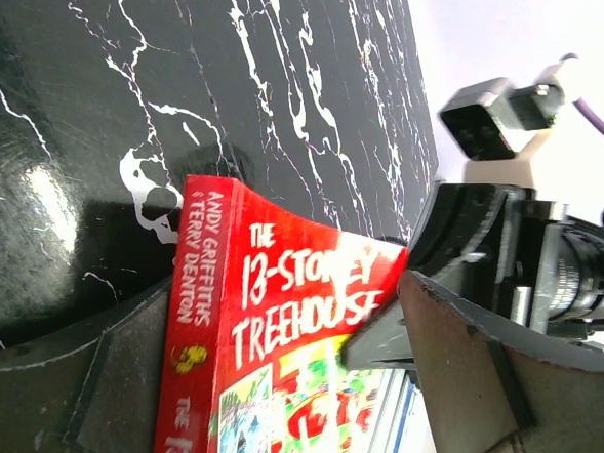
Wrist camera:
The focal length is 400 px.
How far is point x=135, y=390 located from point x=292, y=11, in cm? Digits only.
24

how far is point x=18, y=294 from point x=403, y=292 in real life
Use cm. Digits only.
12

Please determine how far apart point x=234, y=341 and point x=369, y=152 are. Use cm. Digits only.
27

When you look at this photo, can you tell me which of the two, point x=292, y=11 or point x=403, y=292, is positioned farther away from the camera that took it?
point x=292, y=11

